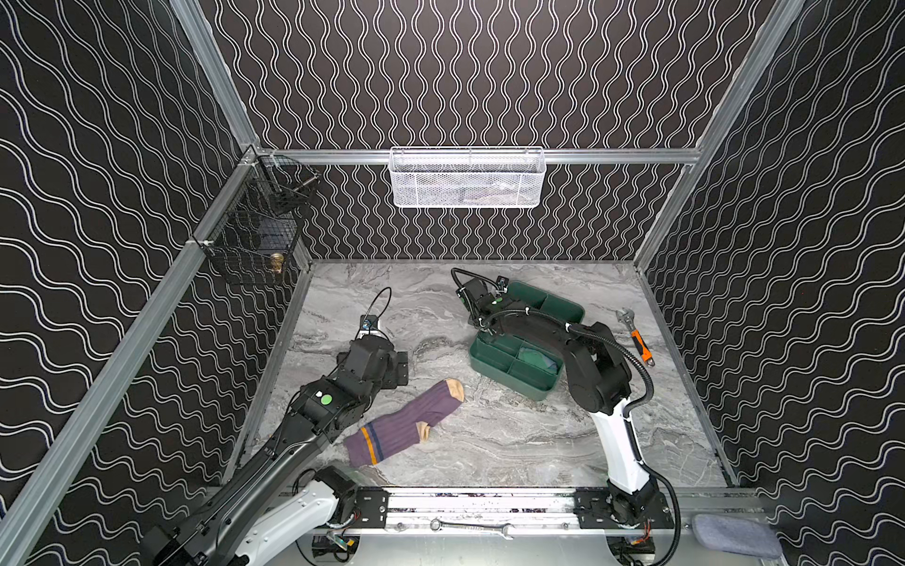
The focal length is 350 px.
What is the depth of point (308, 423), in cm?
48.9
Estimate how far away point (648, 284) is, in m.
1.235
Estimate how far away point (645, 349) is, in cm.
100.0
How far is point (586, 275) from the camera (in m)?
1.199
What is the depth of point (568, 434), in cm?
86.7
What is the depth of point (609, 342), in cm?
59.0
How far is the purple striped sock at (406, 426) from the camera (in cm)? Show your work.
Actual size: about 31.2 cm
Endpoints: (349, 458), (463, 394)
Size in pixels = sqrt((463 - 349)^2 + (458 - 394)^2) = 131 px
Distance = focal length * actual size / size in pixels = 350 * 31.2 / 131 = 83.4 cm
